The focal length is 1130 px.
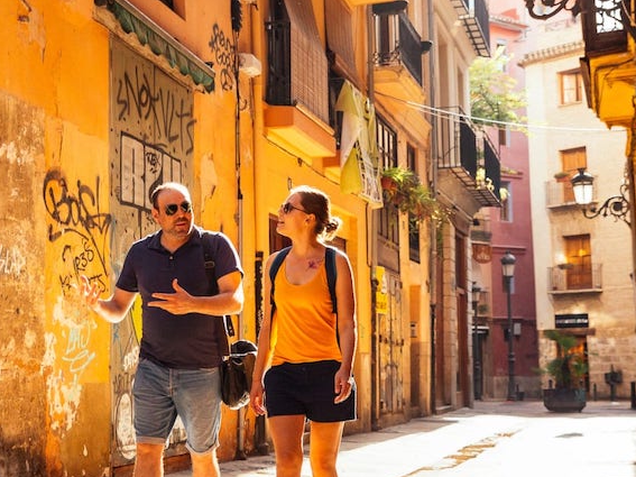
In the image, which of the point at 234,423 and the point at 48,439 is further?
the point at 234,423

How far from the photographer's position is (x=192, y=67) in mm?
10541

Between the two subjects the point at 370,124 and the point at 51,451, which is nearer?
the point at 51,451

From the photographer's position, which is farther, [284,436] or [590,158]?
[590,158]

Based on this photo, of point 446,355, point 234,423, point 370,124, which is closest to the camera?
point 234,423

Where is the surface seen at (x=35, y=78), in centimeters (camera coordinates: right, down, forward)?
(-196, -111, 782)

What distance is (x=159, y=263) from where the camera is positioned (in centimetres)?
551

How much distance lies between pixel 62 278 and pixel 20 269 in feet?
1.96

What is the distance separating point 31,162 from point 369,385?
1022 centimetres

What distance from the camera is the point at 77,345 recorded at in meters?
8.19

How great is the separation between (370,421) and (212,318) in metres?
12.0

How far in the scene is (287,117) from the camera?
13083 millimetres

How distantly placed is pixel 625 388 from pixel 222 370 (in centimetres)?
3494

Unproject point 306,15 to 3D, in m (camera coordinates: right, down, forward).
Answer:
(-0.14, -2.88, 14.58)

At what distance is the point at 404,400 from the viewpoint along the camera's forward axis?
20135mm

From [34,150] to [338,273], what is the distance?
3.36 m

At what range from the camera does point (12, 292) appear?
24.1ft

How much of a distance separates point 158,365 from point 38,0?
359cm

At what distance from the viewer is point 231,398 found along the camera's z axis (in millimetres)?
5452

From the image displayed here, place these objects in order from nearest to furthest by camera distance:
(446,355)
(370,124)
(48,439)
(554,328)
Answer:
(48,439)
(370,124)
(446,355)
(554,328)

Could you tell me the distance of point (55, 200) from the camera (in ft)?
26.2

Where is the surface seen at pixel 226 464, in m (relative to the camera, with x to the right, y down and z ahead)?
(-0.90, 2.20, 11.02)

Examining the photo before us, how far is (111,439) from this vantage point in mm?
8603
